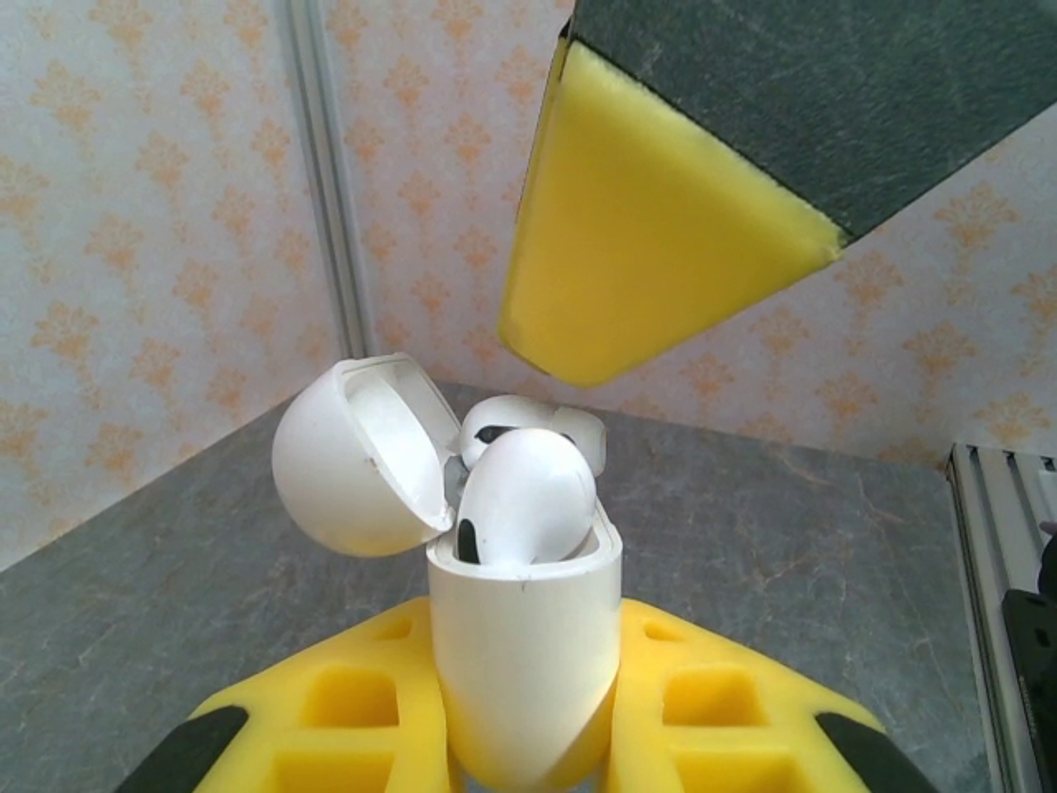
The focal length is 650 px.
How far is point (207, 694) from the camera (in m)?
0.417
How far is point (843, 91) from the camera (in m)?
0.063
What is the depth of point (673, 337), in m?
0.079
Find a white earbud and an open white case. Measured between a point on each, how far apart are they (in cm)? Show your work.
White earbud: pixel (526, 496), depth ~ 7.1 cm
Open white case: pixel (526, 661), depth ~ 6.8 cm
Difference across the image ~ 1.7 cm
Depth difference = 7.1 - 6.8 = 0.3 cm
Straight-line distance = sqrt(difference across the image**2 + depth difference**2) = sqrt(1.7**2 + 0.3**2) = 1.7 cm
